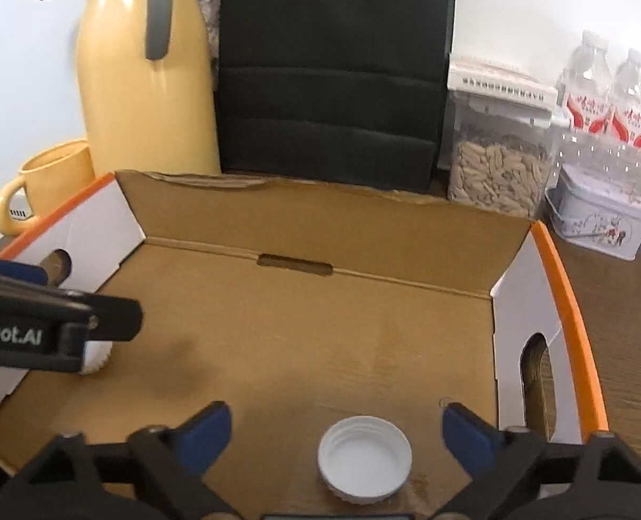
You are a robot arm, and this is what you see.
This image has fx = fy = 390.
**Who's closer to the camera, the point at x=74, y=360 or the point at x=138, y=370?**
The point at x=74, y=360

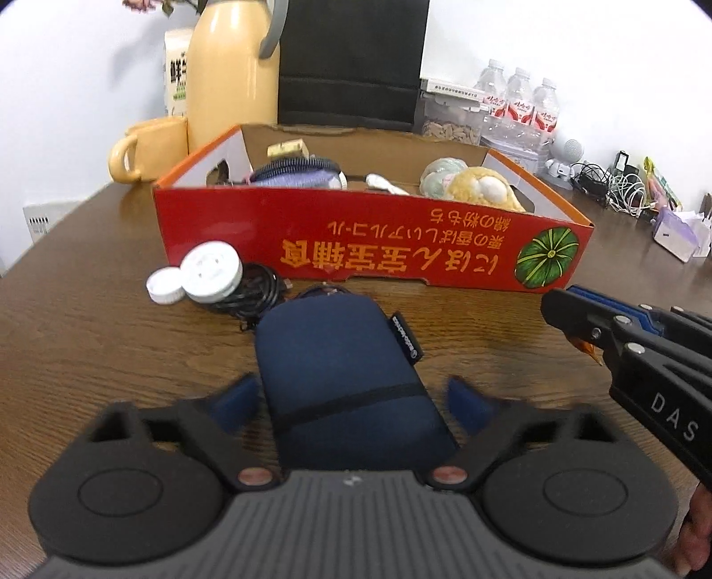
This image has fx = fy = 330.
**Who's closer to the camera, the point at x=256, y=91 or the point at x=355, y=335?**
The point at x=355, y=335

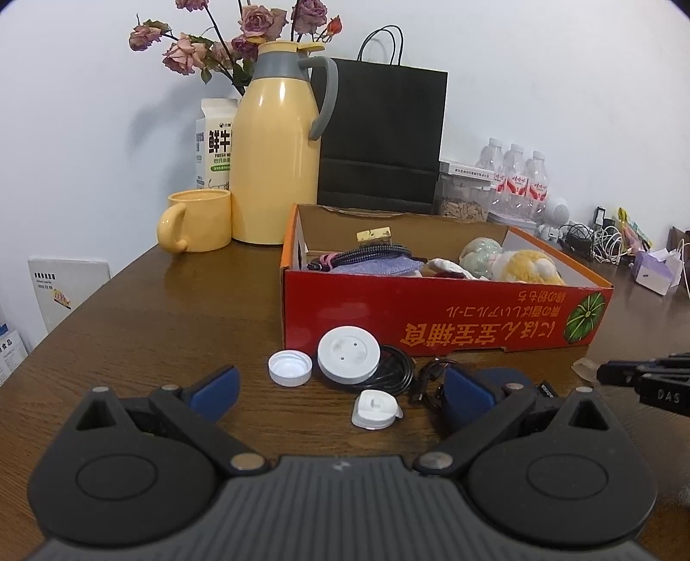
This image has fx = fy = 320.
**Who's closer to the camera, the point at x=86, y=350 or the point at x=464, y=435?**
The point at x=464, y=435

